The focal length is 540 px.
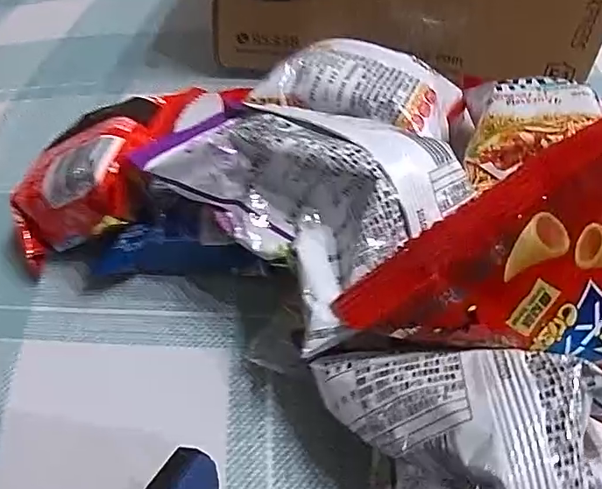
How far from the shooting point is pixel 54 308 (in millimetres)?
172

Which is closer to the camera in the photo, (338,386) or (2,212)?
(338,386)

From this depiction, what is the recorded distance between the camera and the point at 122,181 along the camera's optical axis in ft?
0.590

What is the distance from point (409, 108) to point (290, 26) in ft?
0.358

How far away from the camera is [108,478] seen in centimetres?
13.4

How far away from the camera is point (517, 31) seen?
254 millimetres

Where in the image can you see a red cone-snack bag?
[531, 253]

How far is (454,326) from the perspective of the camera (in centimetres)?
12.2

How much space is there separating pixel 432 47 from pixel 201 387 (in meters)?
0.206

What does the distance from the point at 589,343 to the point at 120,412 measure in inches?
5.12

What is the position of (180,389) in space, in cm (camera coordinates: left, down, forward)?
(3.7, 4.2, 15.5)

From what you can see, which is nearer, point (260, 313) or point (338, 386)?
point (338, 386)

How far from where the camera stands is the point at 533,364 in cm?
11.0

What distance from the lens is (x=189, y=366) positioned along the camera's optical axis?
161mm

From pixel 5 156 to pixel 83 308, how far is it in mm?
110

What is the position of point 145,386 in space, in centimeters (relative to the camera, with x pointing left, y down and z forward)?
(4.8, 4.1, 15.6)

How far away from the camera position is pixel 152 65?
0.296 m
